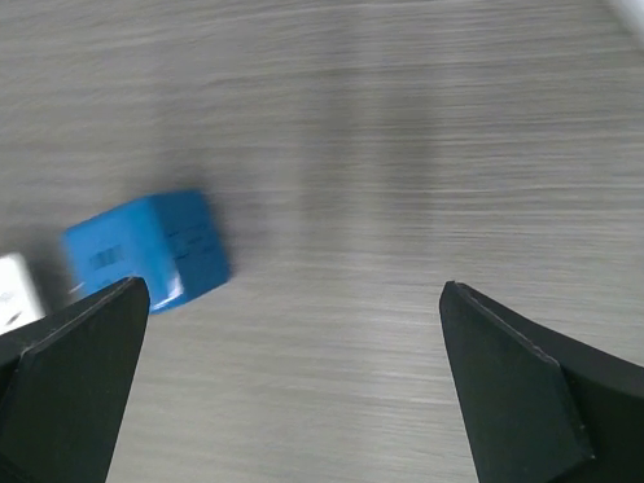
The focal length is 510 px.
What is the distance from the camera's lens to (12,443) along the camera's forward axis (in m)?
0.08

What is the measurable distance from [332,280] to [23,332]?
20.5 centimetres

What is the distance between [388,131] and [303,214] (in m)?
0.07

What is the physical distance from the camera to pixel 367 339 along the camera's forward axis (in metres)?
0.29

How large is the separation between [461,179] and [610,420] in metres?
0.21

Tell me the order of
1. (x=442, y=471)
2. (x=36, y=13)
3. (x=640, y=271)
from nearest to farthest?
1. (x=640, y=271)
2. (x=442, y=471)
3. (x=36, y=13)

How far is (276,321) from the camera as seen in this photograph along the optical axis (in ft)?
1.00

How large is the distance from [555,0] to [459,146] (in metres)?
0.08

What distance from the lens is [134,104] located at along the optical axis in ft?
1.00

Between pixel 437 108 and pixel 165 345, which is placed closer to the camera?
pixel 437 108

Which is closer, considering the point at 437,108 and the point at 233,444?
the point at 437,108

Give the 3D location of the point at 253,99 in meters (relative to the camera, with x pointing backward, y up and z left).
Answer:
(-0.287, 0.082, 0.039)

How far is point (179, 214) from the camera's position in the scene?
0.27 metres

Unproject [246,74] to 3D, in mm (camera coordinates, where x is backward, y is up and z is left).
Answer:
(-286, 96, 43)

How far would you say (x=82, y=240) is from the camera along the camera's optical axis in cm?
26.0

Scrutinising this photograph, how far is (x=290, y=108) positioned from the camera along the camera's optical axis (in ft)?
0.93

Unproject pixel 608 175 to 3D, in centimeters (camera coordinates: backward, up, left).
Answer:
(-24.9, 3.2, -13.9)

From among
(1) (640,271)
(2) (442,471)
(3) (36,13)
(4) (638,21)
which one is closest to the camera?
(4) (638,21)

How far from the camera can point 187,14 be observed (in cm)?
29.0

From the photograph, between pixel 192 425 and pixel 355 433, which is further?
pixel 192 425

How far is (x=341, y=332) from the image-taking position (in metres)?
0.29

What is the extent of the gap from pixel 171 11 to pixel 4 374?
268 mm

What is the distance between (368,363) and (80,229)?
0.17 m
